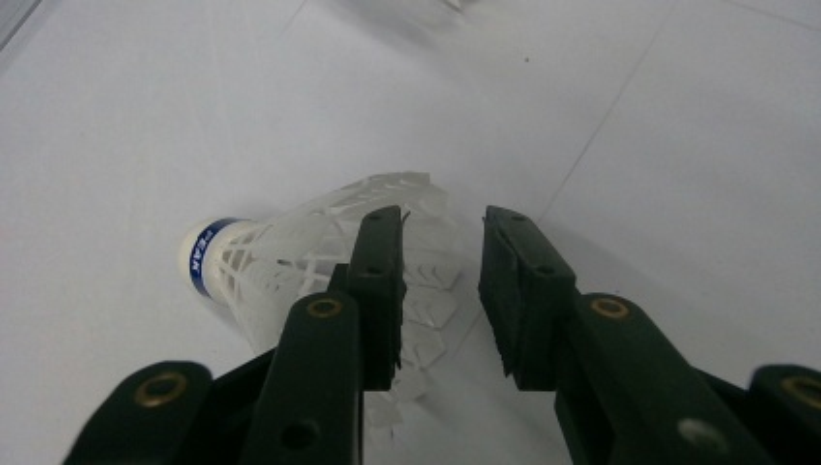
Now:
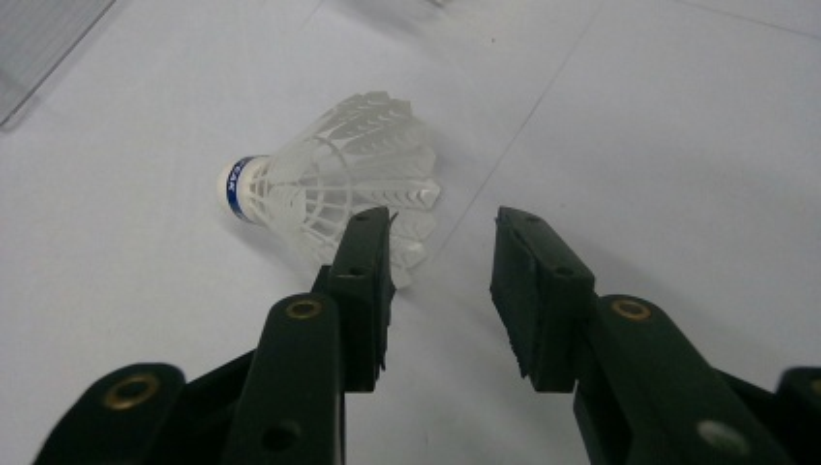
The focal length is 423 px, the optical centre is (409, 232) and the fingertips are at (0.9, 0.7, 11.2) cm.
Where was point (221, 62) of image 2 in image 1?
[186, 75]
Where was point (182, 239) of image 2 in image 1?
[143, 305]
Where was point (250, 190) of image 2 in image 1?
[222, 258]
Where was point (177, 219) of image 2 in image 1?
[136, 280]
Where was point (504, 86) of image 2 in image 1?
[541, 123]
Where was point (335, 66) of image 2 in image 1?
[327, 86]
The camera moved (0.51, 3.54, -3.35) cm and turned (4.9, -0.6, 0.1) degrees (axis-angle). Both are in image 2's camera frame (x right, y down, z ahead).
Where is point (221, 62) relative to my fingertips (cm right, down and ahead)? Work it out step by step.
In image 1: (186, 75)
Lens distortion: small
With the camera's turn undone = (186, 75) rotated by (-4.9, 0.6, -0.1) degrees = (197, 116)
Disparity in y = 116 − 62 = 54 px
Pixels from centre = 116 − 232 = -116 px
Depth = (focal length × move down − pixels from centre × move ahead) ÷ disparity = (423 × 3.54 − (-116) × (-3.35)) ÷ 54 = (1497.42 − 388.6) ÷ 54 = 1108.82 ÷ 54 = 20.5 cm
Right of the camera = (x − centre x) × depth ÷ focal length = (221 − 409) × 20.5 ÷ 423 = -9.1 cm
Down from the camera = (y − centre y) × depth ÷ focal length = (62 − 232) × 20.5 ÷ 423 = -8.2 cm
Offset = (right, down, depth) − fingertips = (-9.1, -8.2, 20.5) − (0.9, 0.7, 11.2) = (-10.0, -8.9, 9.3) cm
Between the fingers? no
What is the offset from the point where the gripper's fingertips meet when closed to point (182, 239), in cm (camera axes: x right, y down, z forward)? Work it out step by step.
In image 1: (143, 305)
Lens distortion: small
With the camera's turn undone = (143, 305) rotated by (-4.9, 0.6, -0.1) degrees = (144, 343)
Disparity in y = 343 − 239 = 104 px
Pixels from centre = 343 − 232 = 111 px
Depth = (focal length × move down − pixels from centre × move ahead) ÷ disparity = (423 × 3.54 − 111 × (-3.35)) ÷ 104 = (1497.42 − (-371.85)) ÷ 104 = 1869.27 ÷ 104 = 18.0 cm
Right of the camera = (x − centre x) × depth ÷ focal length = (182 − 409) × 18.0 ÷ 423 = -9.7 cm
Down from the camera = (y − centre y) × depth ÷ focal length = (239 − 232) × 18.0 ÷ 423 = 0.3 cm
Offset = (right, down, depth) − fingertips = (-9.7, 0.3, 18.0) − (0.9, 0.7, 11.2) = (-10.6, -0.4, 6.8) cm
Between the fingers? no
